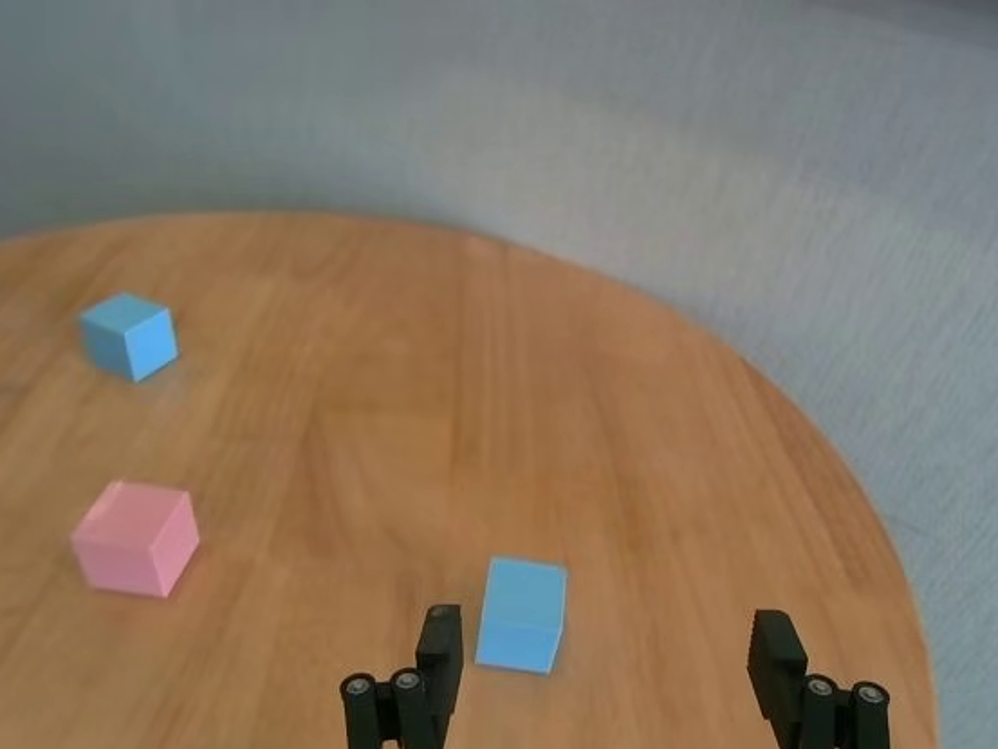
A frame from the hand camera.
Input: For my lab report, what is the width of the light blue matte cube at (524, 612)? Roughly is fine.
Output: I'd put it at 3 cm.
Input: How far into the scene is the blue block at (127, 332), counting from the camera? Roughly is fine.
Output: It's roughly 35 cm from the lens.
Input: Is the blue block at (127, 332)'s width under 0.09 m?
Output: Yes.
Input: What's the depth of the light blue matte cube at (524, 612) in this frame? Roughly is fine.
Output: Somewhere near 26 cm.
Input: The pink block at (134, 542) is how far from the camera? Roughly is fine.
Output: 26 cm.
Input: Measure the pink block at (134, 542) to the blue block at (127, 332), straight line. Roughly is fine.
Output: About 14 cm.
